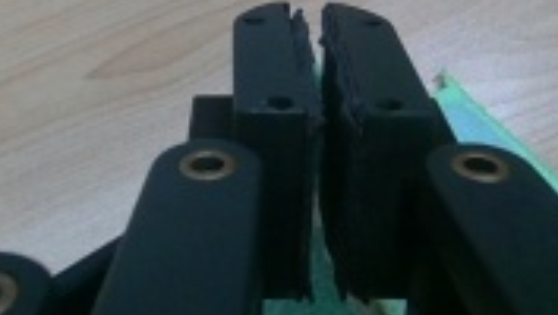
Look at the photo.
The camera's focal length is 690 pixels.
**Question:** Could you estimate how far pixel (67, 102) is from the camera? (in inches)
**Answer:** ~8.2 inches.

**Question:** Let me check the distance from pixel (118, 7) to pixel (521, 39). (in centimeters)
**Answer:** ~13.8 centimeters.

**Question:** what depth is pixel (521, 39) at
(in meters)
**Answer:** ~0.234 meters.

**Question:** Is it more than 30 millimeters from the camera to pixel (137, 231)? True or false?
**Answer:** True.

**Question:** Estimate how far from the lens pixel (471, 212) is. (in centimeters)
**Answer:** ~7.1 centimeters.

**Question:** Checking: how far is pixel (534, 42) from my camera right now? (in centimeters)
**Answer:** ~23.4 centimeters.

